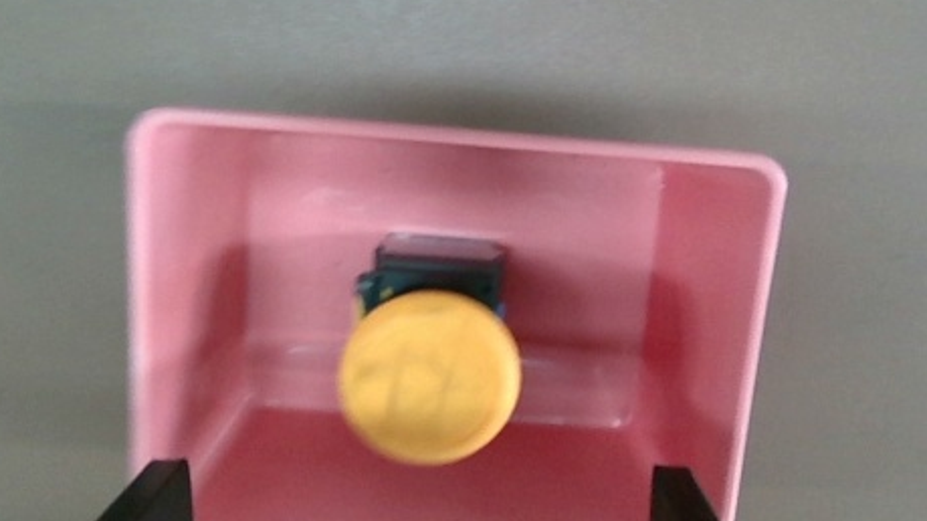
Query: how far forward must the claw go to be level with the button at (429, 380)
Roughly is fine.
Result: Approximately 6 millimetres
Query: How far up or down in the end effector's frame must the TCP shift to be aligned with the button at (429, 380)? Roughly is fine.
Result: 21 millimetres up
